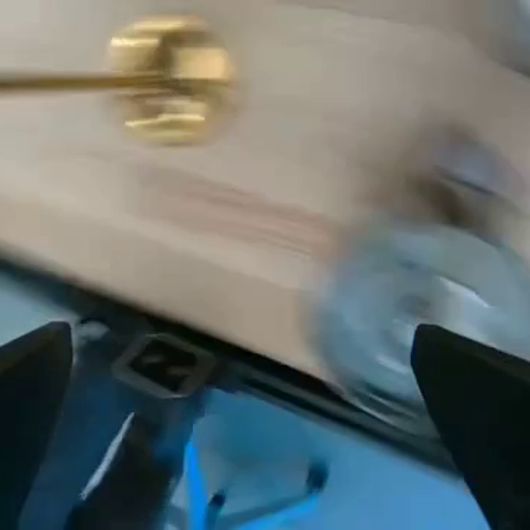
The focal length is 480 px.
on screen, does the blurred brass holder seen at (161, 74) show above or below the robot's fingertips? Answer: above
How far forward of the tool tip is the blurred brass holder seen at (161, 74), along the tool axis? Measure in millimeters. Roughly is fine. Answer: 169 millimeters
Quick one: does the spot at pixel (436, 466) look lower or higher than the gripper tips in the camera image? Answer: lower
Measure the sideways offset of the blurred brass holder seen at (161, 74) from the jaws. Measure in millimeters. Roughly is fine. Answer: left: 32 millimeters
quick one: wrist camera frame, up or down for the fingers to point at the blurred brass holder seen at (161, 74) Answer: up
